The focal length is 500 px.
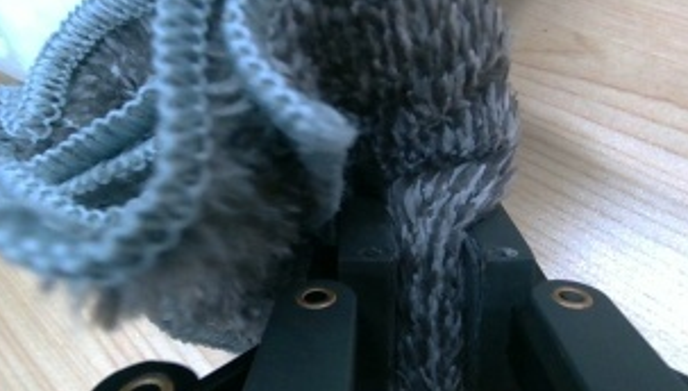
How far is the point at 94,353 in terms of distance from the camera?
180 mm

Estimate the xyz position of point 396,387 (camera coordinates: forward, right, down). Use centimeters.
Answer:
(8.1, 0.9, 3.2)

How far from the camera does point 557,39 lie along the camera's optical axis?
0.510 feet

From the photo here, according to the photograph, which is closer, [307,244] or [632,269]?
[307,244]

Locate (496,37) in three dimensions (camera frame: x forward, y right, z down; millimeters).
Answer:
(84, 26, -27)

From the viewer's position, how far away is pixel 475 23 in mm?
80

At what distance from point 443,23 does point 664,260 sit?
0.09 metres

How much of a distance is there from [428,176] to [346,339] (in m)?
0.04

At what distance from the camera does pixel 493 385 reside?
0.254 feet

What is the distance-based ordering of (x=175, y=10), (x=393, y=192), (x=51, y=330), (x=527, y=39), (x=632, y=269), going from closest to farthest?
(x=175, y=10), (x=393, y=192), (x=632, y=269), (x=527, y=39), (x=51, y=330)

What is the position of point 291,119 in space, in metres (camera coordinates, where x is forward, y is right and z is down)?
(0.068, -0.007, -0.010)

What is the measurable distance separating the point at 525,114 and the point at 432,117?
7.9 centimetres

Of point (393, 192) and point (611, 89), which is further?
point (611, 89)

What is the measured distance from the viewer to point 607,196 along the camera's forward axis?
134 millimetres

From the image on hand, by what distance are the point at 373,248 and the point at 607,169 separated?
94mm

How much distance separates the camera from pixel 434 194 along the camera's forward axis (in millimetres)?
85

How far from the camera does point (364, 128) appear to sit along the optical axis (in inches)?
3.43

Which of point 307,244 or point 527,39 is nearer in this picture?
point 307,244

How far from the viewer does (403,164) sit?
88mm

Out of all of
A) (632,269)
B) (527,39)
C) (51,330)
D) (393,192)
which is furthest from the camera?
(51,330)

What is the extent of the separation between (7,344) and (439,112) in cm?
19.6

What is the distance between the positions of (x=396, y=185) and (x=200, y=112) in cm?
3.7

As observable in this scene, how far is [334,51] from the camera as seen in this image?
0.08 meters
